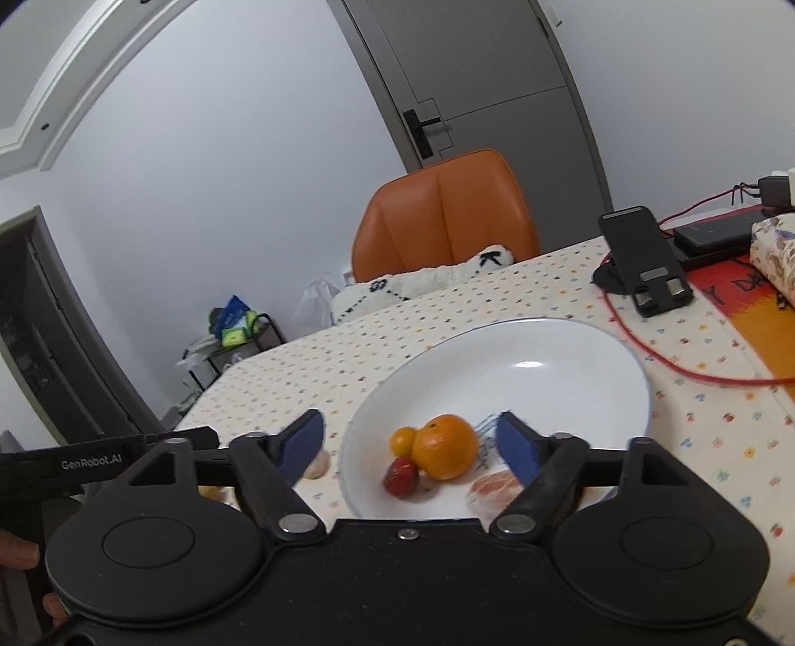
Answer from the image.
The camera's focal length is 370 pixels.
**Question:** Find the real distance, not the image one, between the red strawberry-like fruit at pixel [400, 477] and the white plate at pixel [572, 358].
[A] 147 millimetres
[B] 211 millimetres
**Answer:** A

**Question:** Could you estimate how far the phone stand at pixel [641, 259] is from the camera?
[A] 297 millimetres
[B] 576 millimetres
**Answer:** A

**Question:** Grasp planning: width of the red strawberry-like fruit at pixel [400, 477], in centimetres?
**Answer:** 2.1 centimetres.

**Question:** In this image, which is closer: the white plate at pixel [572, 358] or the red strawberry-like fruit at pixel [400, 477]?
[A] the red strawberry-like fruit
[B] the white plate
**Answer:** A

